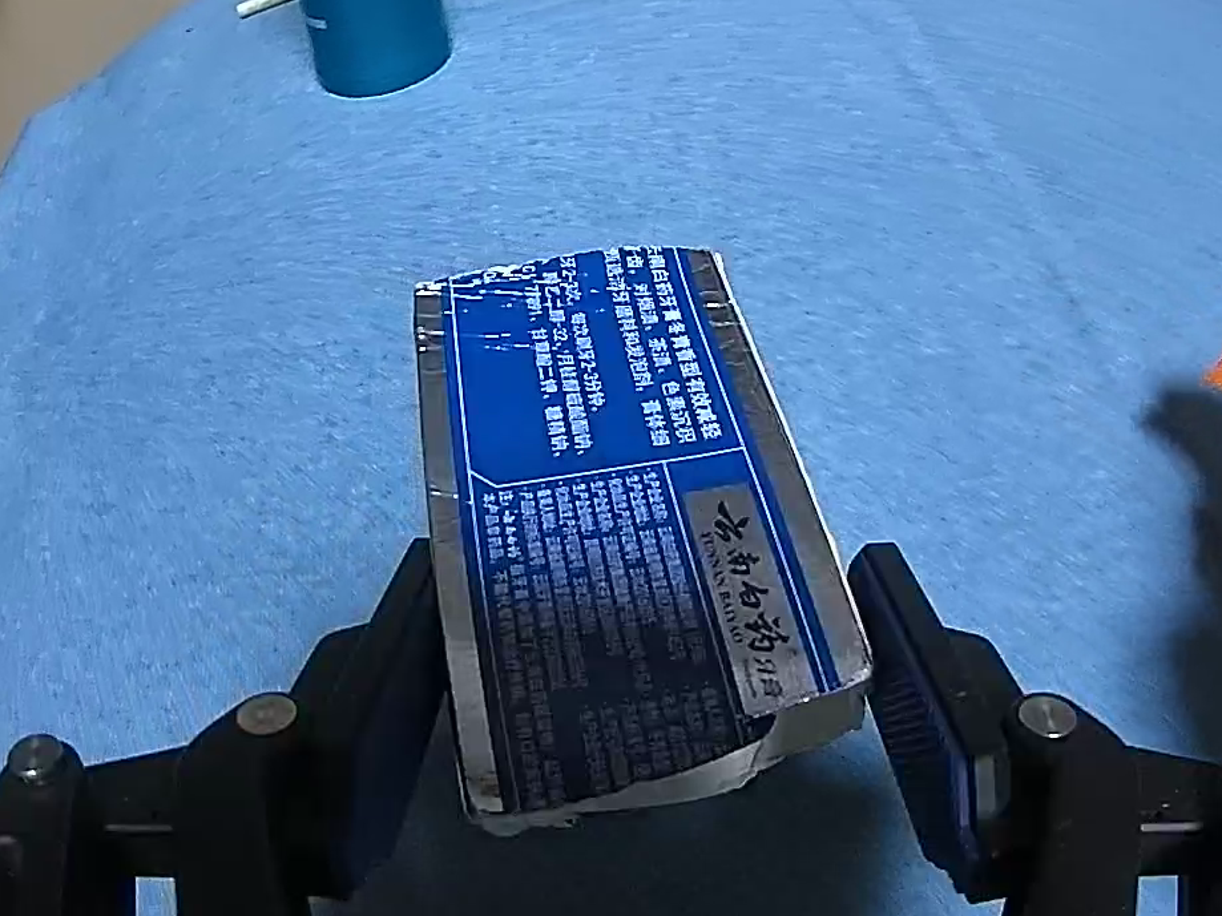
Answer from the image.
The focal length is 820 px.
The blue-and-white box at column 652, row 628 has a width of 0.051 meters.
